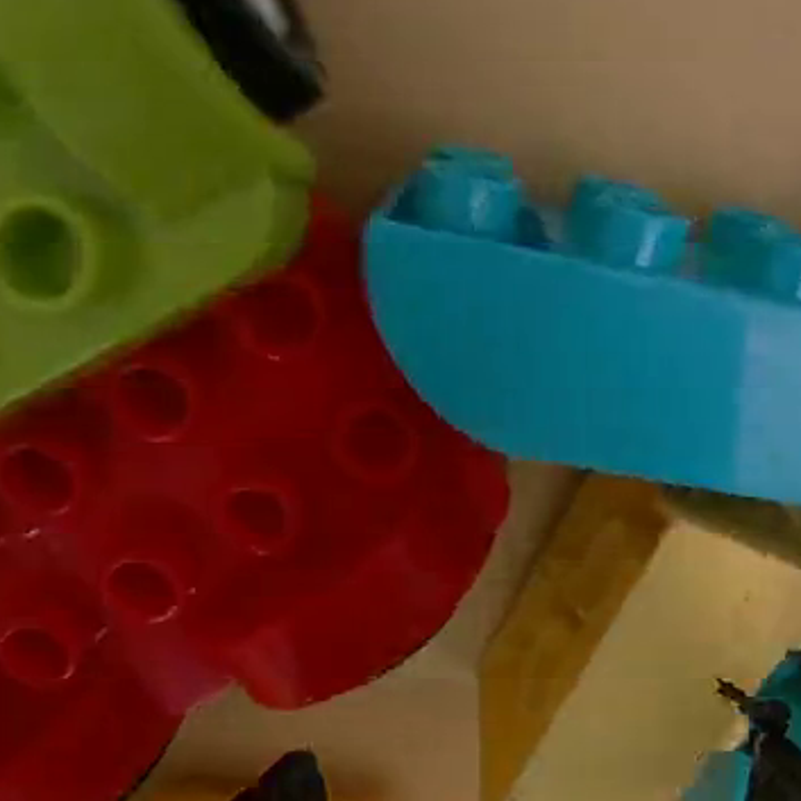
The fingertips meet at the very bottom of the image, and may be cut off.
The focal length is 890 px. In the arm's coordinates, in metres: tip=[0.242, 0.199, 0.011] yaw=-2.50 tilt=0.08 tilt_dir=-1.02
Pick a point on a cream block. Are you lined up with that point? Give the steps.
Cream block: pixel (661, 654)
Spot straight below the gripper: (536, 752)
Offset right in the picture ≈ 0.014 m
Offset up in the picture ≈ 0.012 m
Picture right, in the arm's axes = (cos(yaw), sin(yaw)) = (cos(-2.50), sin(-2.50)) = (-0.801, -0.598)
Picture up, in the arm's axes = (-sin(yaw), cos(yaw)) = (0.598, -0.801)
Move = offset right * picture right + offset up * picture up = 0.014 * (-0.801, -0.598) + 0.012 * (0.598, -0.801) = (-0.004, -0.018) m
Goal = tip + move = (0.242, 0.199) + (-0.004, -0.018) = (0.238, 0.181) m
Distance to move = sqrt((-0.004)^2 + (-0.018)^2) = 0.018 m
Lined up (within 0.02 m)? 0.018 < 0.02, so yes
